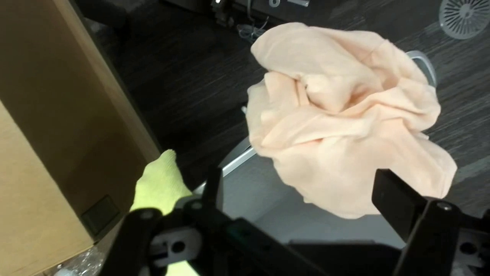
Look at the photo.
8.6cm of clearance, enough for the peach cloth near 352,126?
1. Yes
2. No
2.
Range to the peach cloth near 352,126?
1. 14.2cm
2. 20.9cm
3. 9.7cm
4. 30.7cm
2.
